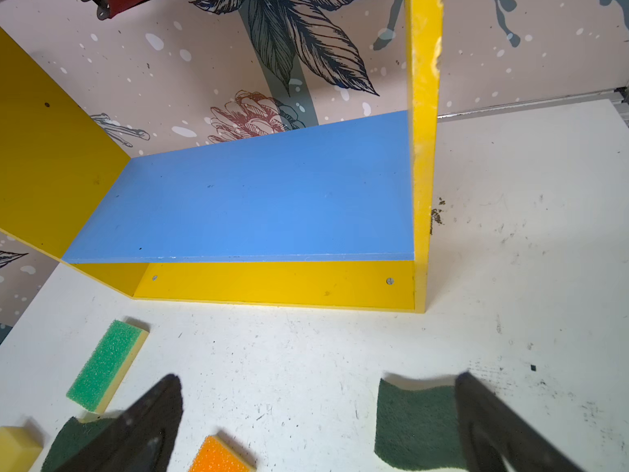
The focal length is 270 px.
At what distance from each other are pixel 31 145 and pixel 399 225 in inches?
19.33

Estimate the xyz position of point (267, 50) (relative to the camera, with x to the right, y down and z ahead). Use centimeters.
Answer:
(-9.2, -34.0, 53.0)

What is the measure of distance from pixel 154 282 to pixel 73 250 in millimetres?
133

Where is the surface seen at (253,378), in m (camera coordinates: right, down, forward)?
(-0.081, 0.178, 0.374)

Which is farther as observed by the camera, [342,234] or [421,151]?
[342,234]

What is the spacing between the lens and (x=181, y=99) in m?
0.650

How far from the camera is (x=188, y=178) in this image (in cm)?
41.5

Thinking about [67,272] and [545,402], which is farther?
[67,272]

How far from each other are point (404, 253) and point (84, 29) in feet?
2.447

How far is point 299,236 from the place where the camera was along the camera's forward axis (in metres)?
0.293

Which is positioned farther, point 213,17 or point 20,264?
point 20,264

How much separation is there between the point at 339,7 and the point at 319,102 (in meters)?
0.166

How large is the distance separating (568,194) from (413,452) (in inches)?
14.79

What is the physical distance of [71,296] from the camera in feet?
1.897

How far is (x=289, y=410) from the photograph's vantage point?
1.119 feet

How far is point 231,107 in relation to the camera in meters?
0.642

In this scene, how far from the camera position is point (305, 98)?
23.31 inches

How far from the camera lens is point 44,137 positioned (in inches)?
15.27

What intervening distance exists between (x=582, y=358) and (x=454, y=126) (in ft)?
1.259

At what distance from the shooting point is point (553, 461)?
60mm

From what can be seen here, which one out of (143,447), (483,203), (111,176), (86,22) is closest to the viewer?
(143,447)

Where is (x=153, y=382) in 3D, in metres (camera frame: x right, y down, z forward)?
(-0.240, 0.204, 0.418)

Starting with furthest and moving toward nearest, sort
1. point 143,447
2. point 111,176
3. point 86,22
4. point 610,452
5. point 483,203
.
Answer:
point 86,22, point 111,176, point 483,203, point 610,452, point 143,447
